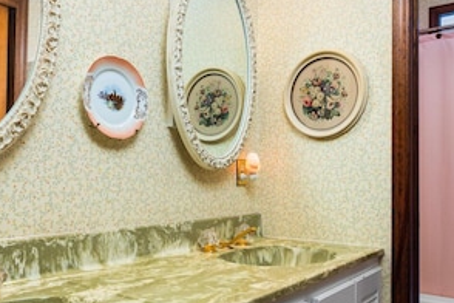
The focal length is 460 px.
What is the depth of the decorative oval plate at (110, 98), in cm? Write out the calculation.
Edge pixels: (114, 56), (114, 140)
Physical span ≈ 28.3 cm
Apparent span = 140 - 56 = 84 px
Distance = focal length · physical span / apparent span = 460 · 28.3 / 84 = 155.0 cm
